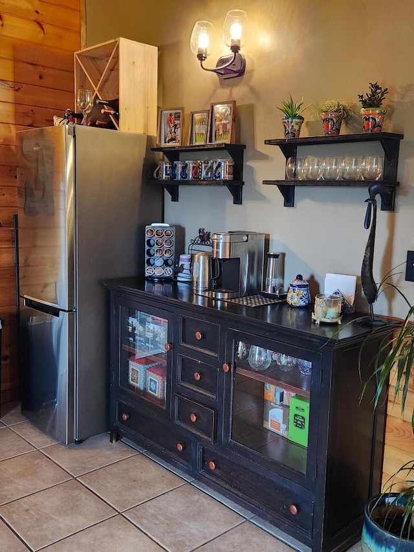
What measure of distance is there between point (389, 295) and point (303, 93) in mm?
1023

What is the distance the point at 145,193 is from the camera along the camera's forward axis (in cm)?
315

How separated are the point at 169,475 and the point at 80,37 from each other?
2829 mm

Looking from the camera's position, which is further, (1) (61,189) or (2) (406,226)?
(1) (61,189)

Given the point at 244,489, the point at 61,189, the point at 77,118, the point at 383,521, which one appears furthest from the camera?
the point at 77,118

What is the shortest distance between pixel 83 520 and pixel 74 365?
85 centimetres

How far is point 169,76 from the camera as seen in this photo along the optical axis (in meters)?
3.22

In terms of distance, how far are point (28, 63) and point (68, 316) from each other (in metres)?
1.67

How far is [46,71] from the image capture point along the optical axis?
3.44 m

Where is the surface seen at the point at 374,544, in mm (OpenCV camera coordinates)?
(572, 915, 1822)

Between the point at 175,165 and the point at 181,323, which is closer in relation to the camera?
the point at 181,323

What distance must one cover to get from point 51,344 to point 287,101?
1786mm

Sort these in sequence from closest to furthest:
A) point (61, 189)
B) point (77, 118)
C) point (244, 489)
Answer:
1. point (244, 489)
2. point (61, 189)
3. point (77, 118)

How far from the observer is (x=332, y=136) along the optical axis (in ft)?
7.22

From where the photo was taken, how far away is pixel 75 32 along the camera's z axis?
3.55 meters

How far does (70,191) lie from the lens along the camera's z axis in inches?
108

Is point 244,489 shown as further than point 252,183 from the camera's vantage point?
No

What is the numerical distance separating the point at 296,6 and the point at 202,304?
1.46 meters

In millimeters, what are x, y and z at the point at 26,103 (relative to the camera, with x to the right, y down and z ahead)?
(-1136, -1085, 3371)

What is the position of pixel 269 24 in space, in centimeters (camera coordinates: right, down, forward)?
(31, -123, 262)

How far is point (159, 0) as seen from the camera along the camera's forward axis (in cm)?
319

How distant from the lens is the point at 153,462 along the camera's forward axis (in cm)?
278

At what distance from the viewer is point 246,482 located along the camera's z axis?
228 centimetres
